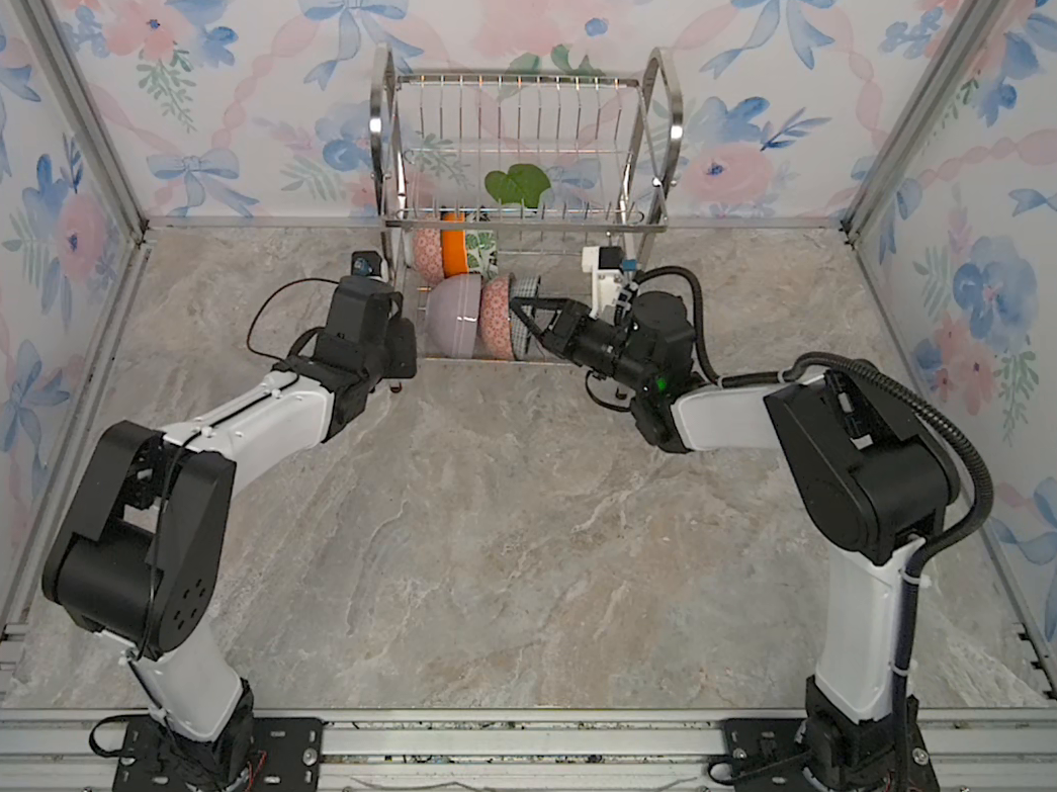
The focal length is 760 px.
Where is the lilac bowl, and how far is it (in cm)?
(454, 308), 94.2 cm
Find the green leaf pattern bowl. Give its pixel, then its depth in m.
(483, 249), 1.117 m
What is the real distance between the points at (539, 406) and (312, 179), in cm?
51.6
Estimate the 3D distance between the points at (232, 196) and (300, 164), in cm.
13.8
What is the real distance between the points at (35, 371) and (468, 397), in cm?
57.0
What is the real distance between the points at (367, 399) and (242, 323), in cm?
44.0
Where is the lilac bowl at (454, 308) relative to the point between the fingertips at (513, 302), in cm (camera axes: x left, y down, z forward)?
7.3, 0.6, 0.1
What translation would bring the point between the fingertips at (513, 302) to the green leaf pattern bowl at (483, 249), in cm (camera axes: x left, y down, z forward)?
2.9, -7.9, 17.6
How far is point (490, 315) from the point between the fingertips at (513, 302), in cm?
3.3
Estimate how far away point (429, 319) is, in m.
0.958
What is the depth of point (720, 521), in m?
0.918
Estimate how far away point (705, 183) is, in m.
1.216
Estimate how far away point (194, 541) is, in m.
0.472
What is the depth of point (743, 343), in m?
1.089
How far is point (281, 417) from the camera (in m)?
0.600
